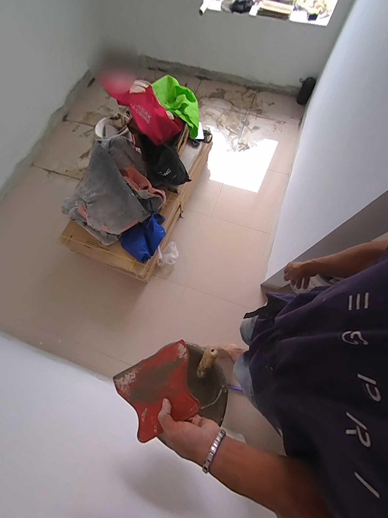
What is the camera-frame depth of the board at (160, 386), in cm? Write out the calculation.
Opposite edges: (116, 391), (188, 353)
True span parallel to the image plane ≈ 16.7 cm
Apparent span = √((188 − 116)² + (391 − 353)²) = 81 px
Focal length ≈ 210 px
Depth = focal length × true span ÷ apparent span = 210 × 16.7 ÷ 81 = 43.3 cm
